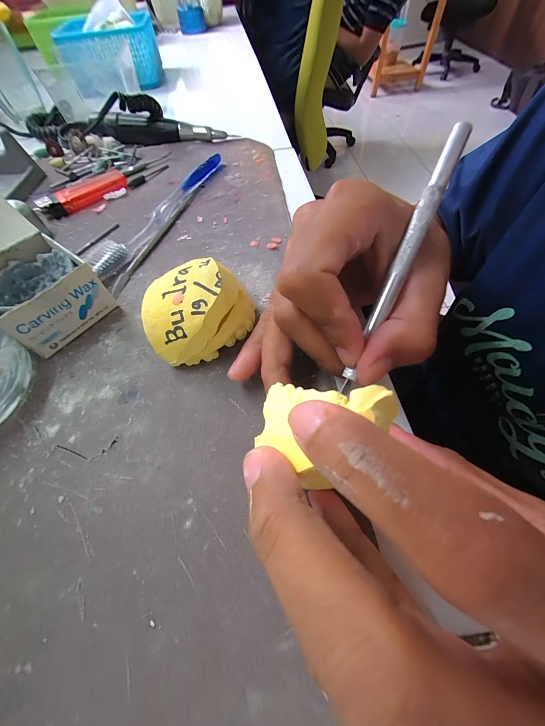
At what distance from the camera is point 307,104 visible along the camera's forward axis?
0.995m

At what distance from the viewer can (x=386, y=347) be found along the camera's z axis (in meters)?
0.109

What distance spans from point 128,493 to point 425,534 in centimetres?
12.6

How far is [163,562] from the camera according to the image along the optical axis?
0.112 m

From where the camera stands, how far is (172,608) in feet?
0.343

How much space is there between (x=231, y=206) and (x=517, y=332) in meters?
0.265

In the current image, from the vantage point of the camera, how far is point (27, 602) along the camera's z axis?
0.108 meters

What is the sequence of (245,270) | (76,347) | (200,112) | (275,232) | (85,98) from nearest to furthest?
(76,347), (245,270), (275,232), (85,98), (200,112)

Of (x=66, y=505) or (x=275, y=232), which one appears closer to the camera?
(x=66, y=505)

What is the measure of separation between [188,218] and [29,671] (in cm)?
27.1

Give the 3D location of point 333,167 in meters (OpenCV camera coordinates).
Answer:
(0.387, -1.253, 1.773)

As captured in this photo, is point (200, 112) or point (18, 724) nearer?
point (18, 724)

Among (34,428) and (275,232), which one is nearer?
(34,428)

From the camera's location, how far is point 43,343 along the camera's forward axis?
160 millimetres

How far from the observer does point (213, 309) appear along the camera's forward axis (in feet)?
0.462

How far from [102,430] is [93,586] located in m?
0.065

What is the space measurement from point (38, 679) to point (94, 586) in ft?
0.092

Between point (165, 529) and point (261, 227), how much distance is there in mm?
216

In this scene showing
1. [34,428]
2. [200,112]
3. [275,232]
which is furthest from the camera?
[200,112]

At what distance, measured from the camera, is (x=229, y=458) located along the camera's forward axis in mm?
132

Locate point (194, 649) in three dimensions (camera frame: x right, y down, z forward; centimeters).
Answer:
(-2.8, 10.2, 9.8)

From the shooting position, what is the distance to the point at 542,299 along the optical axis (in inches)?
8.07

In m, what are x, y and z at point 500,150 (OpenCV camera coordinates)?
(0.195, -0.181, 0.236)
